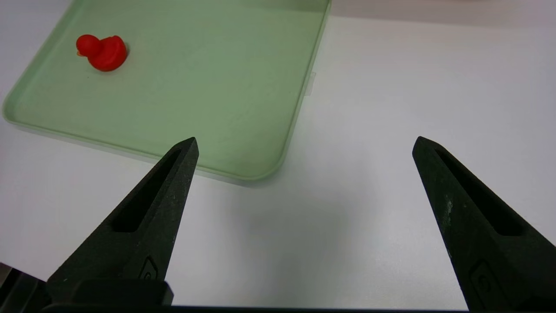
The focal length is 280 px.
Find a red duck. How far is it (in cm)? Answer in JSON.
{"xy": [105, 51], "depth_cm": 34.6}
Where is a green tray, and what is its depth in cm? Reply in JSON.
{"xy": [207, 84], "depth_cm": 32.6}
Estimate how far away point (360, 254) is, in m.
0.234
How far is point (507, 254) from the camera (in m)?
0.065
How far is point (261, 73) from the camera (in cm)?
31.8
